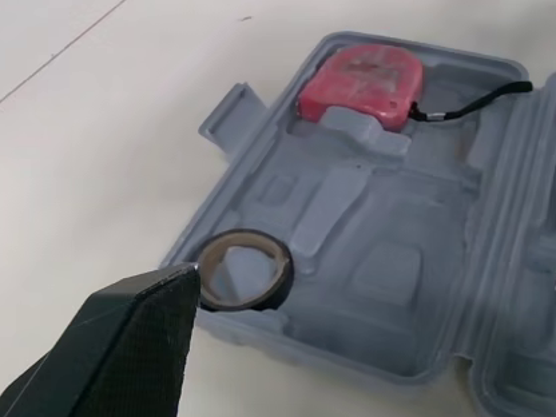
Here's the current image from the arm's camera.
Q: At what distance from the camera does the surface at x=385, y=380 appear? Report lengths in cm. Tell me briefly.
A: The camera is separated from the surface at x=385, y=380 by 17.9 cm.
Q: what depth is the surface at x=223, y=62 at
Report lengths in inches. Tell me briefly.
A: Relative to the camera, the surface at x=223, y=62 sits at a depth of 13.8 in.
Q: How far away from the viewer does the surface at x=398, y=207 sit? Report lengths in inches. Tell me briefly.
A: The surface at x=398, y=207 has a depth from the camera of 9.5 in.
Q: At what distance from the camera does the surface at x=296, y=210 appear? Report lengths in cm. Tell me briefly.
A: The estimated depth of the surface at x=296, y=210 from the camera is 24.7 cm.
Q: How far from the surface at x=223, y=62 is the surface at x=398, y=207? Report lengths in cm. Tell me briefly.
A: The 3D distance between the surface at x=398, y=207 and the surface at x=223, y=62 comes to 17.0 cm.
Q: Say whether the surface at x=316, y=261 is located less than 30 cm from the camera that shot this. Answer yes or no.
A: Yes
